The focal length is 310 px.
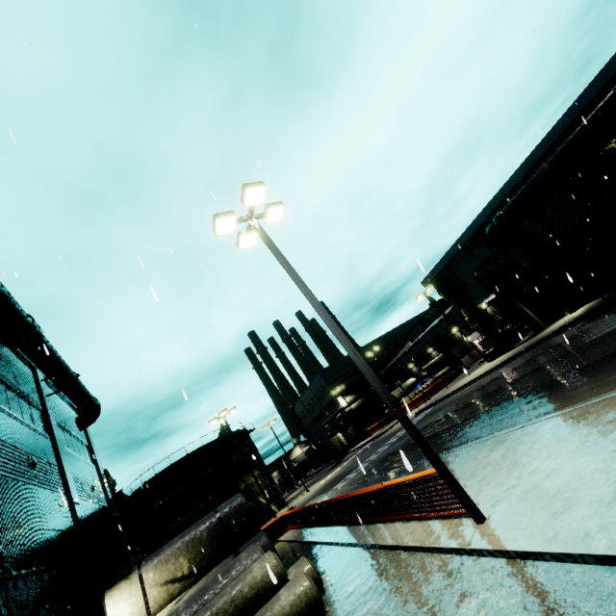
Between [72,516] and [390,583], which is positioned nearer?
[390,583]

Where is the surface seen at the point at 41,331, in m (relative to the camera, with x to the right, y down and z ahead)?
(-11.69, 1.04, 13.53)

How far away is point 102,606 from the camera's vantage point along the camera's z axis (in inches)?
492

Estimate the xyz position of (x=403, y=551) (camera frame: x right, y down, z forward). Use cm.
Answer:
(242, 617, 779)

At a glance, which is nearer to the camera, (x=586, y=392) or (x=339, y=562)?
(x=586, y=392)

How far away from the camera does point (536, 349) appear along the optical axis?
22.0 metres

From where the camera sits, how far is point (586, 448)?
6.20m

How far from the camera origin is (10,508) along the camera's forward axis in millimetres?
9461

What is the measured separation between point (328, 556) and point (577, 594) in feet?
32.0

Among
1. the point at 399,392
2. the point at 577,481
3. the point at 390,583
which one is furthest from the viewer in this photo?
the point at 399,392

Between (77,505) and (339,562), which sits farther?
(77,505)

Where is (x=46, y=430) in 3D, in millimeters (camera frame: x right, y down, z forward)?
(-13031, 6120, 15359)

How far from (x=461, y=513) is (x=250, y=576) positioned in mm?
5678

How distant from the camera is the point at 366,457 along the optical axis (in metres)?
32.3

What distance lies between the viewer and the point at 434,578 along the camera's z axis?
5.96m

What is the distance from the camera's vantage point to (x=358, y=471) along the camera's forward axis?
27188mm

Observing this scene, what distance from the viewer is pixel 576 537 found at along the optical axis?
437 cm

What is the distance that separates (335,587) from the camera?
8.59 metres

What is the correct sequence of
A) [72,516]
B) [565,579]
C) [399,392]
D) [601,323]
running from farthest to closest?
[399,392] > [601,323] > [72,516] > [565,579]

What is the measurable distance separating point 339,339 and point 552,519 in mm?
5114

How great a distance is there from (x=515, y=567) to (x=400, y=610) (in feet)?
7.86

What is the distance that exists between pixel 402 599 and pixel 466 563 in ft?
4.89

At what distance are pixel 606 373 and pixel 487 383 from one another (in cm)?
1451
